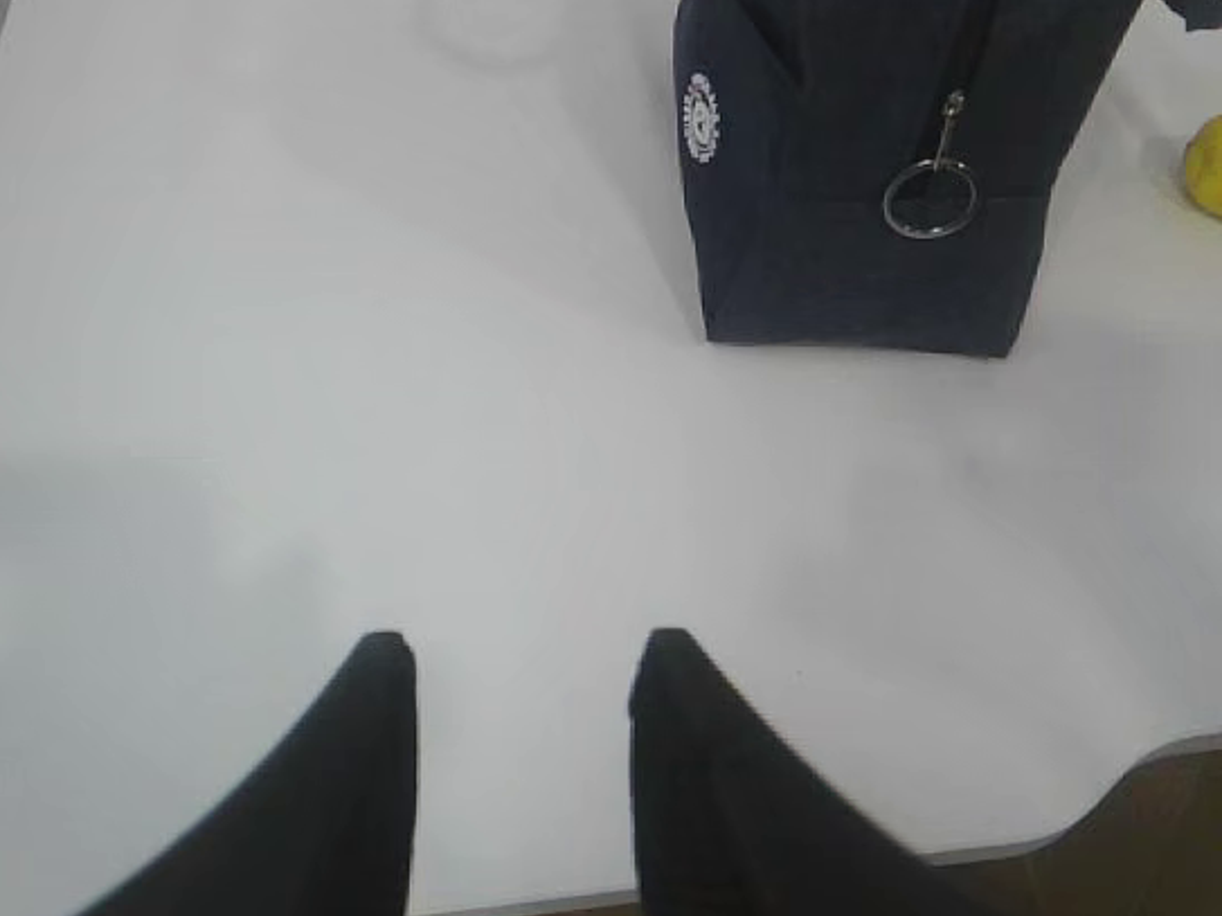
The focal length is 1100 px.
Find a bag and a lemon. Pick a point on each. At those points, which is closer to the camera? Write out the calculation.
Bag: at (863, 140), depth ≈ 37.0 cm
Lemon: at (1205, 165), depth ≈ 47.0 cm
Comparison: 37.0 < 47.0
Closer to the camera: bag
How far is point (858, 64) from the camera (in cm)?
35.1
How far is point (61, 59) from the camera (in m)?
0.57
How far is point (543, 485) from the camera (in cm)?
41.7
